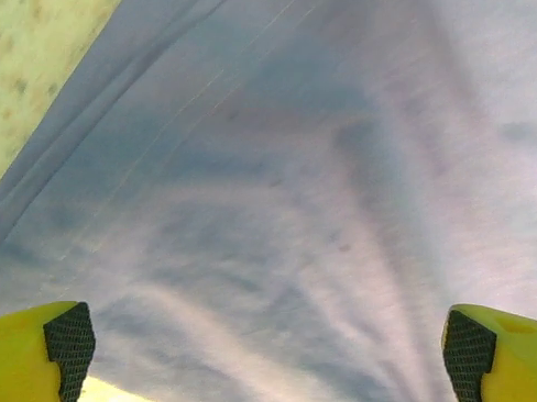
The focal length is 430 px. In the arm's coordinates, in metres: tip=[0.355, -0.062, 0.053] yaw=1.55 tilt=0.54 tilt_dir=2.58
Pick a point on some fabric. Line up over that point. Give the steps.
Fabric: pixel (325, 125)
Spot straight below the gripper: (222, 272)
Error right in the picture ≈ 0.036 m
Error up in the picture ≈ 0.049 m
Picture right, in the arm's axes = (cos(yaw), sin(yaw)) = (cos(1.55), sin(1.55)) = (0.021, 1.000)
Picture up, in the arm's axes = (-sin(yaw), cos(yaw)) = (-1.000, 0.021)
Move = error right × picture right + error up × picture up = 0.036 × (0.021, 1.000) + 0.049 × (-1.000, 0.021) = (-0.048, 0.037) m
New position = tip + move = (0.355, -0.062) + (-0.048, 0.037) = (0.307, -0.025) m
Length of the move = √((-0.048)² + 0.037²) = 0.061 m
Lined up before moving (within 0.02 m)? 0.061 ≥ 0.02, so no
